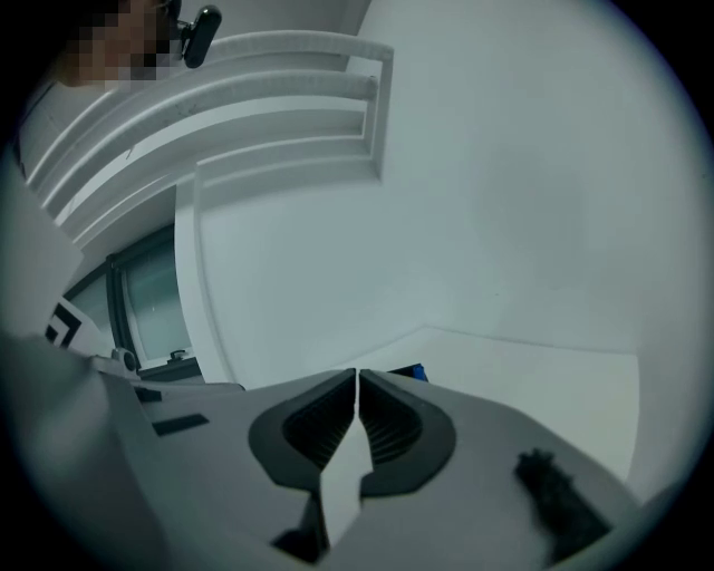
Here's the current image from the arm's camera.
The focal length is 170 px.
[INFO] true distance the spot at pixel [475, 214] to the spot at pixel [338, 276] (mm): 570
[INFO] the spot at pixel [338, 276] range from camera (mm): 736
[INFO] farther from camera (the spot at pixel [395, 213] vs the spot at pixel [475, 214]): spot at pixel [395, 213]
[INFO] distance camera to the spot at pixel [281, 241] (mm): 681
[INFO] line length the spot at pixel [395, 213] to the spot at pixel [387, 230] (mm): 100
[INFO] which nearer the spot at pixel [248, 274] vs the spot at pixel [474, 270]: spot at pixel [474, 270]
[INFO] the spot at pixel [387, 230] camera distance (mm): 830
